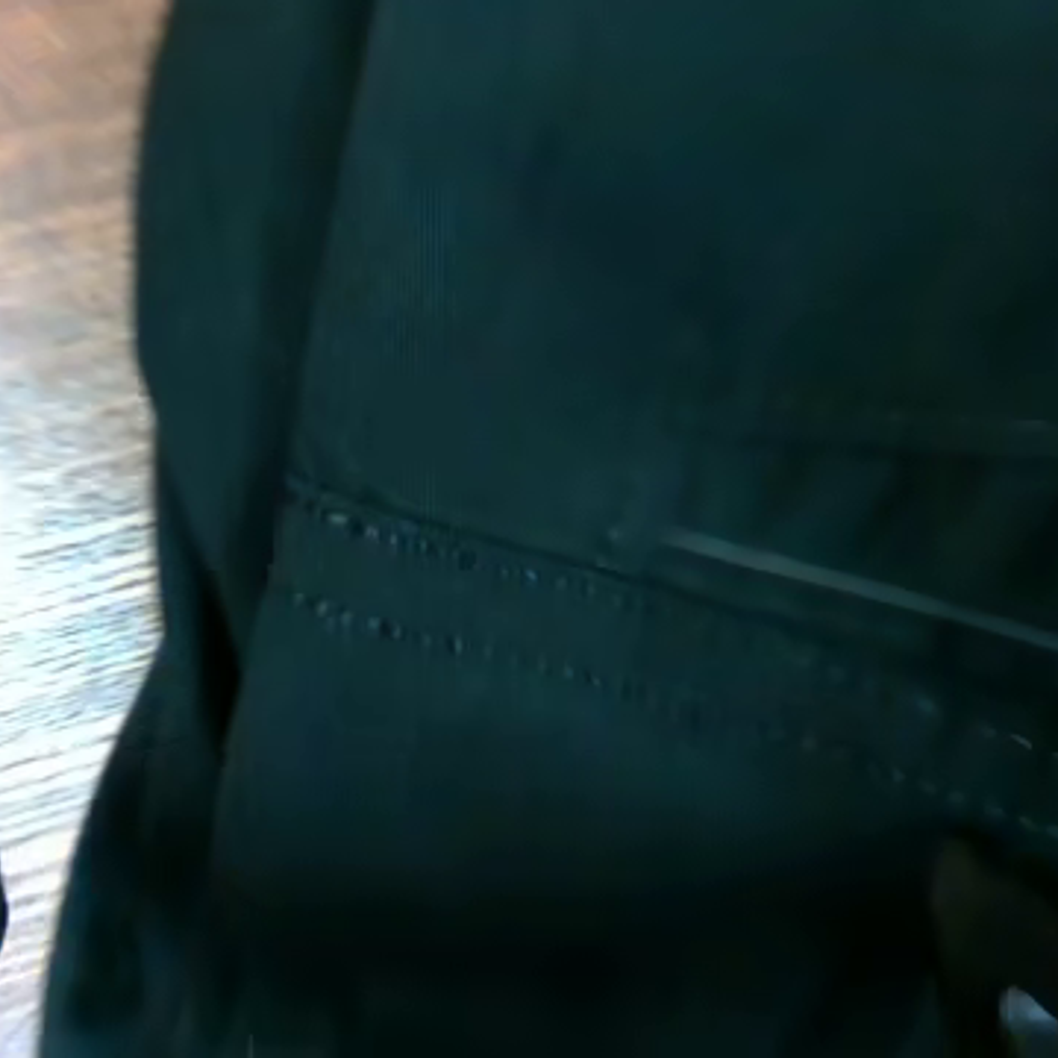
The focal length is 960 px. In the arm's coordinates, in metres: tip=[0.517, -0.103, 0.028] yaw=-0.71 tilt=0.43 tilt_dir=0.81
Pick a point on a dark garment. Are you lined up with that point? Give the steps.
Dark garment: at (889, 295)
Spot straight below the gripper: (457, 787)
Gap right in the image ≈ 0.057 m
Gap up in the image ≈ 0.065 m
Image right, in the arm's axes = (cos(yaw), sin(yaw)) = (cos(-0.71), sin(-0.71)) = (0.758, -0.652)
Image up, in the arm's axes = (-sin(yaw), cos(yaw)) = (0.652, 0.758)
Move = gap right × image right + gap up × image up = 0.057 × (0.758, -0.652) + 0.065 × (0.652, 0.758) = (0.086, 0.012) m
Goal = tip + move = (0.517, -0.103) + (0.086, 0.012) = (0.603, -0.091) m
Length of the move = √(0.086² + 0.012²) = 0.087 m
Lined up (within 0.02 m)? 0.087 ≥ 0.02, so no
